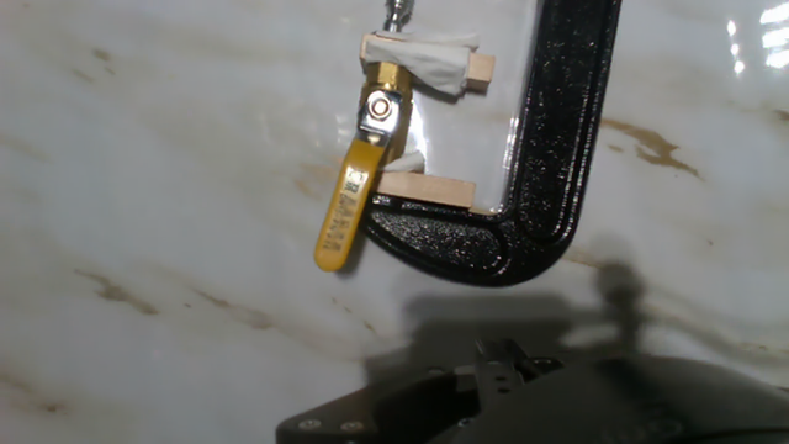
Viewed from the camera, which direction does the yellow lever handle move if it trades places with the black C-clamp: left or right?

right

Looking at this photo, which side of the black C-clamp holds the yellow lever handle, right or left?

left

